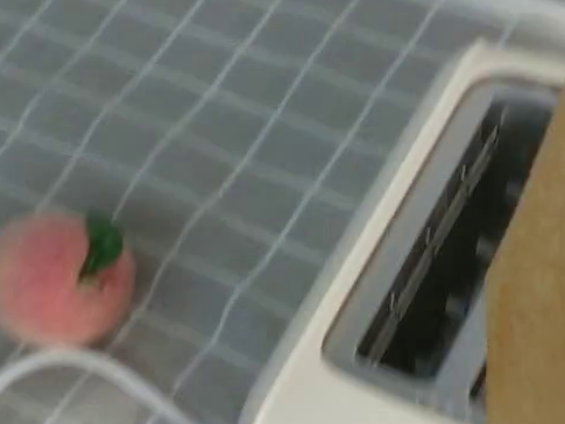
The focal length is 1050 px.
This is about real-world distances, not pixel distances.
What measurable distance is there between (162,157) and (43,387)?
0.511ft

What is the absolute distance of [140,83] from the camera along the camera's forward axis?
668 mm

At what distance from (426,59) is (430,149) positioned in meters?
0.253

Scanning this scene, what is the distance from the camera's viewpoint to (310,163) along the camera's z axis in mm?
606

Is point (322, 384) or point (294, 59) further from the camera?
point (294, 59)

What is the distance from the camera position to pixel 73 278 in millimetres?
519

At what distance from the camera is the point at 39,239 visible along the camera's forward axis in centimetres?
52.3

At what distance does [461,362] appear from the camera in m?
0.348

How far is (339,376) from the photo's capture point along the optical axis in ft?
1.145

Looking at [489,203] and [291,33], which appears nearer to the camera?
[489,203]

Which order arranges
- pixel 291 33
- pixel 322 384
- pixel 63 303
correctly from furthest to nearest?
pixel 291 33, pixel 63 303, pixel 322 384

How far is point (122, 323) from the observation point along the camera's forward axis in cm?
57.0

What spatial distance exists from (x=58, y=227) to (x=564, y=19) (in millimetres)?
316

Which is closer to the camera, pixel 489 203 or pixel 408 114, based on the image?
pixel 489 203

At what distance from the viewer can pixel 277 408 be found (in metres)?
0.346

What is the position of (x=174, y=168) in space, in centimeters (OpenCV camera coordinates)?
(-6.4, -2.6, 62.4)

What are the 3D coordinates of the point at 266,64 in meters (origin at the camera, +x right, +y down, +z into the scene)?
(-0.010, -0.090, 0.655)

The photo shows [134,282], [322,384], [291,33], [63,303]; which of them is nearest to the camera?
[322,384]

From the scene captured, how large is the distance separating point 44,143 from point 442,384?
1.248 feet

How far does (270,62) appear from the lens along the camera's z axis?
65.6 centimetres

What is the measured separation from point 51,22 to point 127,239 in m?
0.191

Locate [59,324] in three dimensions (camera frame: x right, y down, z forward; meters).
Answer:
(-0.109, 0.055, 0.515)

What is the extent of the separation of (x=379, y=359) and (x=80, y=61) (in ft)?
1.314
